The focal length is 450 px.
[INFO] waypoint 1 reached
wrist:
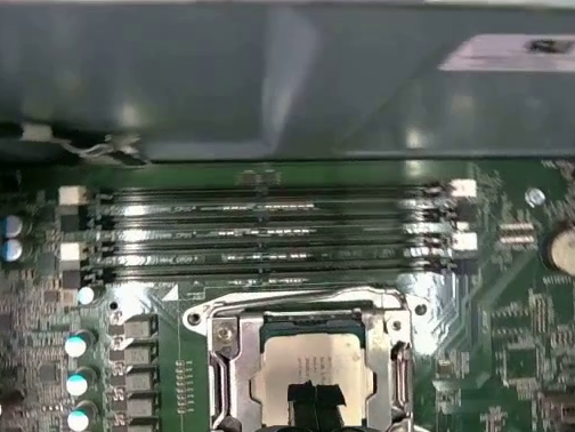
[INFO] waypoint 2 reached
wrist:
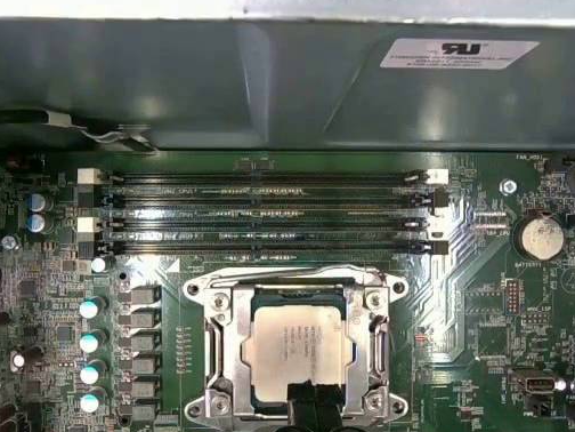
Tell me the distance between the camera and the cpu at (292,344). 20.1 cm.
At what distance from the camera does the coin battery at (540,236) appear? 20.8 cm.
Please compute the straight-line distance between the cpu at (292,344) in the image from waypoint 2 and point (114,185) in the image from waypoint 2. 10.6 cm.
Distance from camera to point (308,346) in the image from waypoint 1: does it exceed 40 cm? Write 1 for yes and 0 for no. 0
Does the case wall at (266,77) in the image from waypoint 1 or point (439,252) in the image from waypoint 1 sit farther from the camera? Point (439,252) in the image from waypoint 1.
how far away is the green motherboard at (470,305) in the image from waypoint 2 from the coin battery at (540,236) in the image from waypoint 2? 4.5 cm.
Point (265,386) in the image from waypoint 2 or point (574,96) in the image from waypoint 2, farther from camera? Point (265,386) in the image from waypoint 2.
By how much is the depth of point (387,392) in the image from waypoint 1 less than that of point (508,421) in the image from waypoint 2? 2.9 cm.
